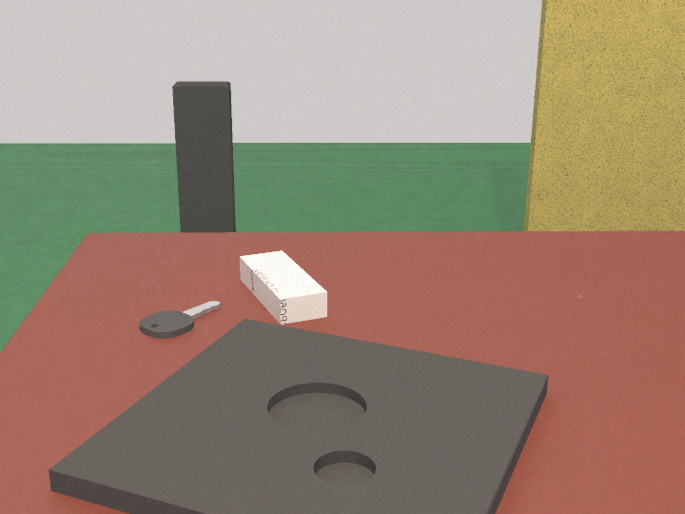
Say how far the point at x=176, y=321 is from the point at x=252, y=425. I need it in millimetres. 123 mm.
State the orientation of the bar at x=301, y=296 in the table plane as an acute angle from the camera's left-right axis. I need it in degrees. 67°.
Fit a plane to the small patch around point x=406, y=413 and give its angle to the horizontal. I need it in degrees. 0°.
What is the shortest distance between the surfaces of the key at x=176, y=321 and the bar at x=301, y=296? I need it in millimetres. 22 mm.
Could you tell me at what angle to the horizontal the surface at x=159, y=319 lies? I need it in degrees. 1°.
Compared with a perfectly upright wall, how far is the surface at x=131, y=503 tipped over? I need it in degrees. 0°.
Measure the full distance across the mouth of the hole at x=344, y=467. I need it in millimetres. 23 mm.
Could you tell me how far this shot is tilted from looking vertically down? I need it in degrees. 70°.
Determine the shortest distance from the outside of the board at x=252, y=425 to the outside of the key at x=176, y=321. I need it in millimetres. 28 mm.
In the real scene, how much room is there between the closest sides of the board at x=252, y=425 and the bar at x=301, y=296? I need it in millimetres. 19 mm.
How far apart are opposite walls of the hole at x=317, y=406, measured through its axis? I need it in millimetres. 41 mm.
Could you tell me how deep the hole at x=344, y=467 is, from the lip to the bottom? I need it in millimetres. 5 mm.
